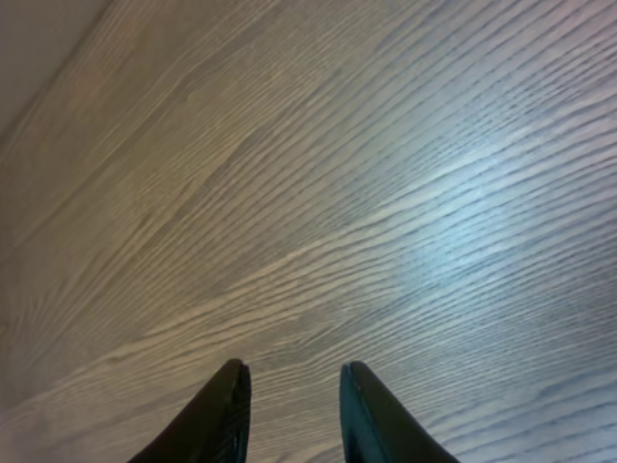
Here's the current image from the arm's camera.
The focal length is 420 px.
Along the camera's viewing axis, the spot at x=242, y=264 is 40.5 cm out.
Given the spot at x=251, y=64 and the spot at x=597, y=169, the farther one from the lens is the spot at x=251, y=64.
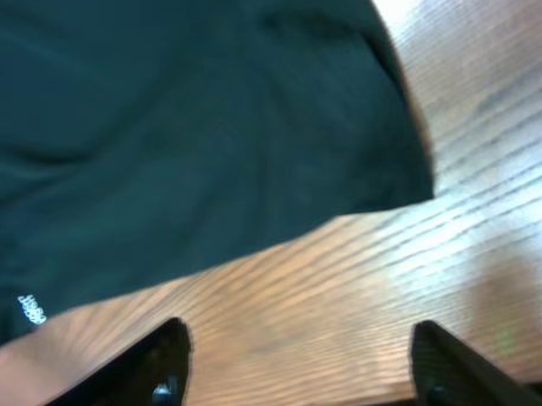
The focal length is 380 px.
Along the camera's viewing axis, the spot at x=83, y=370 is 51.9 cm out.
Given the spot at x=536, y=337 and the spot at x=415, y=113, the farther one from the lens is the spot at x=536, y=337.
